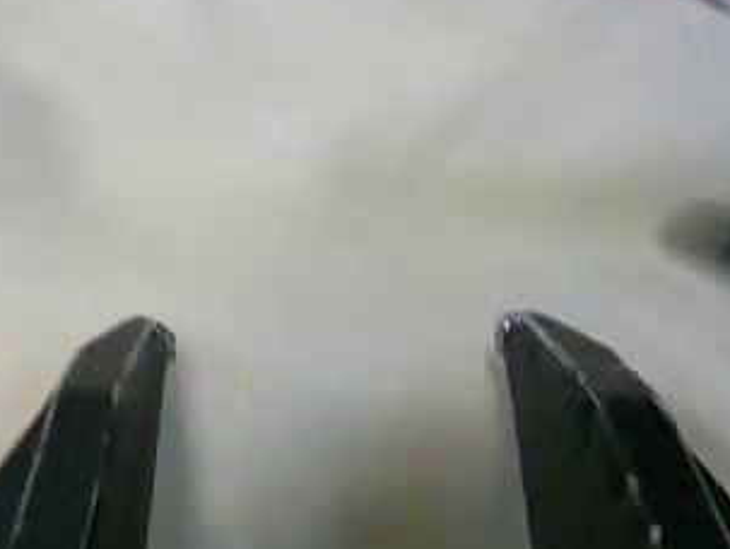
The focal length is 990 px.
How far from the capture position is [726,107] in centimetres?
17.9

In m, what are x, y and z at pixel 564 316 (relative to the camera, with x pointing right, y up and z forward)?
(0.030, -0.006, 0.154)

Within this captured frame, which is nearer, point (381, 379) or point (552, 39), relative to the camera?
point (381, 379)

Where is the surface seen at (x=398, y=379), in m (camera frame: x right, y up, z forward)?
(0.004, -0.012, 0.119)

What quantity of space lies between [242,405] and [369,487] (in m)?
0.018

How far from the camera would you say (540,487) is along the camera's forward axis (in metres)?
0.106

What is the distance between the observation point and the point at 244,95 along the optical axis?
17.3 centimetres

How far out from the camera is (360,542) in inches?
4.41

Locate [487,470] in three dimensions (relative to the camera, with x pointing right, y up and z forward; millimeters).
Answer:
(14, -22, 116)

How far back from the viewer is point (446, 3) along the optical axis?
189mm

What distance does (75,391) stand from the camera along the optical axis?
89 mm

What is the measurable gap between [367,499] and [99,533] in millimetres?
40

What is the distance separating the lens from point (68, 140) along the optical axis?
0.158 meters

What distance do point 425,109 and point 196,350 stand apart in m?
0.071

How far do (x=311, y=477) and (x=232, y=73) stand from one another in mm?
89

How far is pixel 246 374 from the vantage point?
120mm

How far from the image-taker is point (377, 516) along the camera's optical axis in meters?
0.112

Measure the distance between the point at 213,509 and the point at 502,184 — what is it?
0.268 ft
